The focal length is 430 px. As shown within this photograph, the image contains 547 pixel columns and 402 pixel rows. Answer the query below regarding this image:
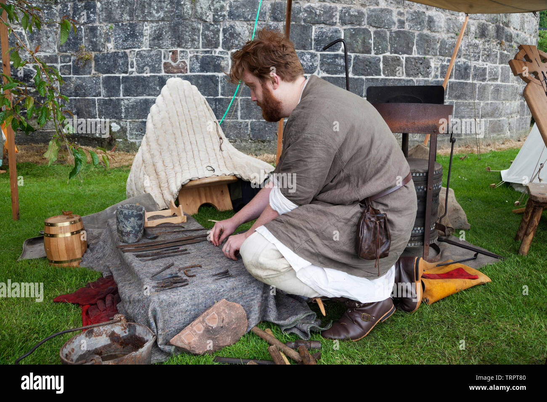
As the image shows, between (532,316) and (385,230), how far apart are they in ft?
3.98

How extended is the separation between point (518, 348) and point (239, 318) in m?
1.61

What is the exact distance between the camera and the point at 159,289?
2.53 meters

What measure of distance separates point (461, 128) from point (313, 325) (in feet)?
25.9

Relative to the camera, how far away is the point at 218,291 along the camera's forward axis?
2.60 metres

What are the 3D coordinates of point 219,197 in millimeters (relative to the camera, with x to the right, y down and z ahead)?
(-685, -45, 5375)

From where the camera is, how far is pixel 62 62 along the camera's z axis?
24.9ft

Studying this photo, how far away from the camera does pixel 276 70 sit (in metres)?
2.56

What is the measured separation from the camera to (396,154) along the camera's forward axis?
2.56 meters

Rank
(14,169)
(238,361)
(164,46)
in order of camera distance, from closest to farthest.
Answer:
1. (238,361)
2. (14,169)
3. (164,46)

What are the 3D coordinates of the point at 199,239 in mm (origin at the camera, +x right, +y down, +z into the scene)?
(-597, 306, 3436)

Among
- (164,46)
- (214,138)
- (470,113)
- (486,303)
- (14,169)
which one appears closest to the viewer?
(486,303)

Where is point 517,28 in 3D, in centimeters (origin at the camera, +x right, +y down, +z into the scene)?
(558, -395, 978)

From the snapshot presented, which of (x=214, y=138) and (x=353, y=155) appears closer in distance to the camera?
(x=353, y=155)

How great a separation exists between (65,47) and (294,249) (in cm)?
700

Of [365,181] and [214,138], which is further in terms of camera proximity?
[214,138]

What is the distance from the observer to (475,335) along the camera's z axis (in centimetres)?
258

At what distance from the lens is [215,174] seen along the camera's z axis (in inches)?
192

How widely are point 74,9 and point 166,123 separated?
3.93 m

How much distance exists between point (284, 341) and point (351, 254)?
2.21 feet

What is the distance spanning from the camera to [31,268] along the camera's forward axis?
137 inches

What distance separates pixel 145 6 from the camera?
7148mm

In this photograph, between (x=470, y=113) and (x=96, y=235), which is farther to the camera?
(x=470, y=113)
